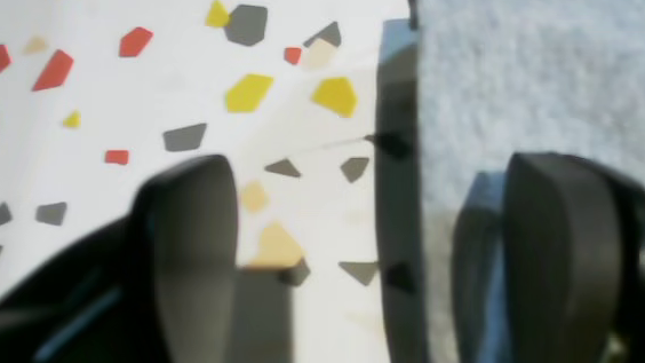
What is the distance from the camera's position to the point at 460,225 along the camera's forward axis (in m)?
0.12

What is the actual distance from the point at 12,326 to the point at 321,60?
13.0 centimetres

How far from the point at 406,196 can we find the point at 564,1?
0.06 meters

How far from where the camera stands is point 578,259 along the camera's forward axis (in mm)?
74

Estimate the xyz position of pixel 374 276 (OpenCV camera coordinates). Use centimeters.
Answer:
(1.4, 2.5, 15.8)

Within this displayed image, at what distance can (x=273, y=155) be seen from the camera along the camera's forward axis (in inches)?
6.93

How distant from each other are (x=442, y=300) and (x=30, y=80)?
14.3cm

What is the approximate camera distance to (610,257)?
0.07 metres

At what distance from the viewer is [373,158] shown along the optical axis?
171mm

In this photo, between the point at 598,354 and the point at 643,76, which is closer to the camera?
the point at 598,354

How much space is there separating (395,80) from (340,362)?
80mm

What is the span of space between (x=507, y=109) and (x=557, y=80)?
0.02 meters

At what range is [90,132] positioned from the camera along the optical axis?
18.6cm

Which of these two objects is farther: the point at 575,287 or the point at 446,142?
the point at 446,142

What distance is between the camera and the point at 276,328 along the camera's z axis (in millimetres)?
157

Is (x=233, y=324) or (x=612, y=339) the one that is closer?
(x=612, y=339)

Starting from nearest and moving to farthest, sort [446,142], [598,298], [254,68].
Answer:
[598,298]
[446,142]
[254,68]

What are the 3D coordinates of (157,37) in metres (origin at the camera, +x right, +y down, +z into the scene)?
(-0.048, -0.042, 0.195)

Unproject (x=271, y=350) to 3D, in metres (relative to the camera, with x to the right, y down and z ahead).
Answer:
(-0.012, 0.043, 0.155)

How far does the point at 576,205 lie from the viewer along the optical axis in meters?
0.08

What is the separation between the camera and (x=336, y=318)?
0.15 meters

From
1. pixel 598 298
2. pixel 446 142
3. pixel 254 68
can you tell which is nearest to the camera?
pixel 598 298
